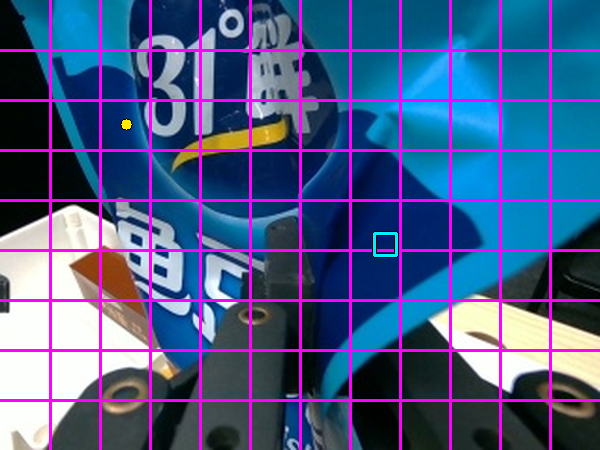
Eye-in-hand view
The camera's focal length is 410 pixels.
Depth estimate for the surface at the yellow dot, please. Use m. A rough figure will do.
0.12 m

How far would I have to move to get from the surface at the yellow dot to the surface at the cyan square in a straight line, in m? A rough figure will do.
0.10 m

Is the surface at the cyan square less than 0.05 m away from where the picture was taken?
No

